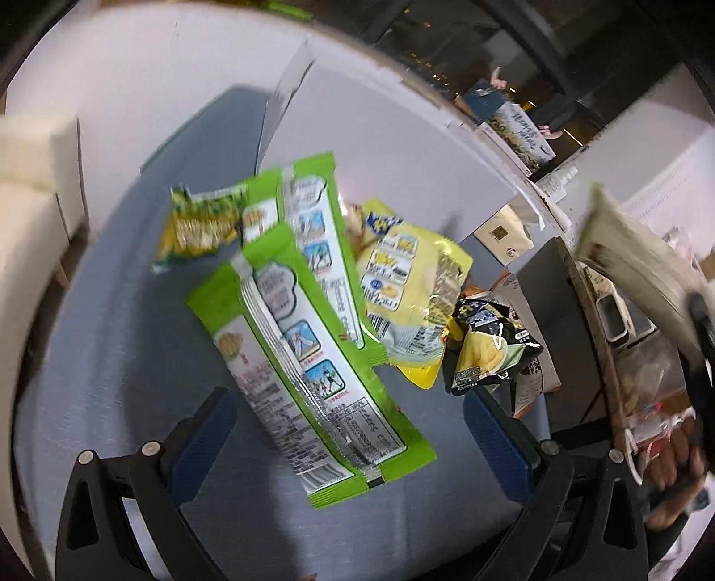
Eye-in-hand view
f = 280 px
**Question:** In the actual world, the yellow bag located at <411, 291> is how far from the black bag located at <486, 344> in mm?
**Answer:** 100

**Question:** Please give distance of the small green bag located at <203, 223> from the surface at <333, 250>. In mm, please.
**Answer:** 83

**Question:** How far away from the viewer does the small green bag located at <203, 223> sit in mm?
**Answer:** 146

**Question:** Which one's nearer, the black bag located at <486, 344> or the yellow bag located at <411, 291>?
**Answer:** yellow bag

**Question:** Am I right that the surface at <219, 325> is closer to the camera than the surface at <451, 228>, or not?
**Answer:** Yes

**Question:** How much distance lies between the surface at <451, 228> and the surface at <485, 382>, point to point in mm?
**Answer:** 210

